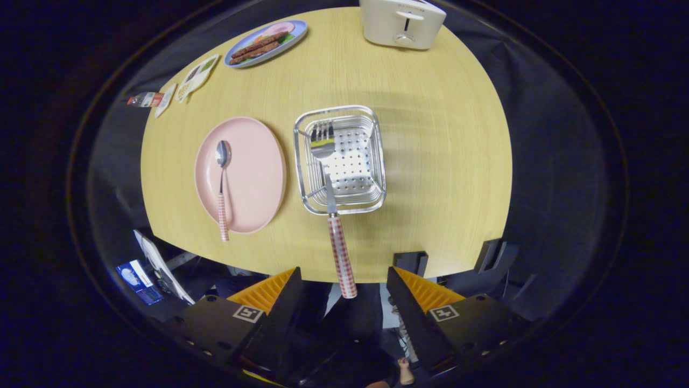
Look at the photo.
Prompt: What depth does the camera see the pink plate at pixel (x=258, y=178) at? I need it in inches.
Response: That's 9.7 in.

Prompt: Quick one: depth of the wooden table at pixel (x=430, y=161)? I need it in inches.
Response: Roughly 8.9 in.

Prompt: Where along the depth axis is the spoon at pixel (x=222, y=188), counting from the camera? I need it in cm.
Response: That's 24.0 cm.

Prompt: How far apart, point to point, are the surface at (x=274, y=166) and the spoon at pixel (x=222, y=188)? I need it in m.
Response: I get 0.114 m.

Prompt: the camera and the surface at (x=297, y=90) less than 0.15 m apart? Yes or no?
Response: no

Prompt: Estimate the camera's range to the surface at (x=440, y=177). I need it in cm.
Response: 22.9 cm from the camera.

